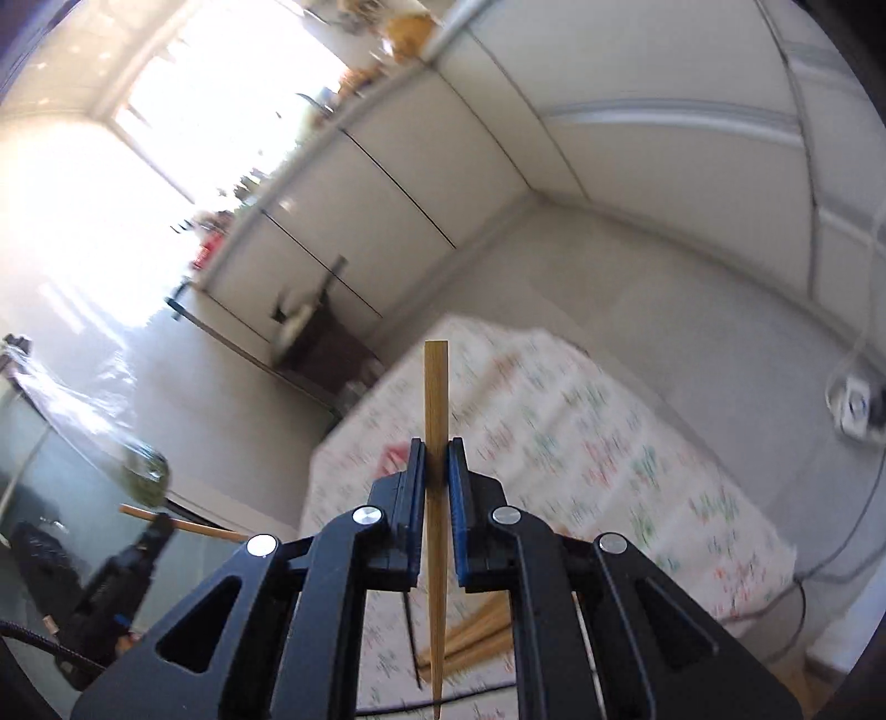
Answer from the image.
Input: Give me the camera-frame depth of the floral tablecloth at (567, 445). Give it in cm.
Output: Approximately 34.9 centimetres
